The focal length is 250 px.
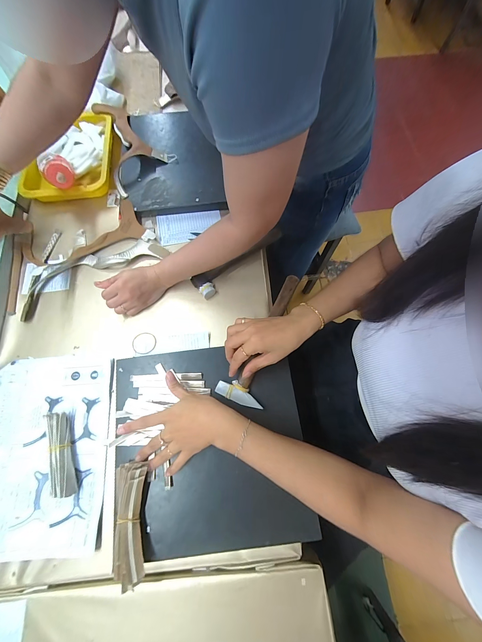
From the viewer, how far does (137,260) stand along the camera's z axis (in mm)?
522

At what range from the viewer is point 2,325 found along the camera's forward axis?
483mm

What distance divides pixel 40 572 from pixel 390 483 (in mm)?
515

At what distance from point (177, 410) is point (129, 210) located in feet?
1.432

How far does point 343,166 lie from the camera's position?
0.432 m

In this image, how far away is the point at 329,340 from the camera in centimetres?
52.2

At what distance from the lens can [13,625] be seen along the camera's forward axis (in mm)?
345

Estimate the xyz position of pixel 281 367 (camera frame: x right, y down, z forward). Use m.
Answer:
(0.070, 0.080, 0.428)

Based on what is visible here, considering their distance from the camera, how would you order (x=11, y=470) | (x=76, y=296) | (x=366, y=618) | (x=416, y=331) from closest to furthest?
(x=416, y=331), (x=11, y=470), (x=76, y=296), (x=366, y=618)

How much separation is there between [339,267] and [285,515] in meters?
1.188

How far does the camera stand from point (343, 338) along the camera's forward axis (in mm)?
501

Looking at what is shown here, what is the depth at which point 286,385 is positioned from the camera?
0.422 metres

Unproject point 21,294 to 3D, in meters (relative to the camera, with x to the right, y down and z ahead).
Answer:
(-0.450, -0.054, 0.506)

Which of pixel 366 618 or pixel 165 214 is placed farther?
pixel 366 618

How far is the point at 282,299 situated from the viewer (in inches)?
18.00

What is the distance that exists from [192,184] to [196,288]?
251 millimetres

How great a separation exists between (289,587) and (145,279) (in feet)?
1.756

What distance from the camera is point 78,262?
1.696 feet

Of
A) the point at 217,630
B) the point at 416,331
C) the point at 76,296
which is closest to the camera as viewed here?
the point at 416,331

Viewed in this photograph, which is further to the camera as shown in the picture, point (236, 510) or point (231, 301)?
point (231, 301)

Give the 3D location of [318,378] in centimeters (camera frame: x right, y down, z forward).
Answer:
(15.4, 11.6, 49.3)

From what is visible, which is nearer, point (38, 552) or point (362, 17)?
point (362, 17)

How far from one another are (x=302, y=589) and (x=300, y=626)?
0.145 ft
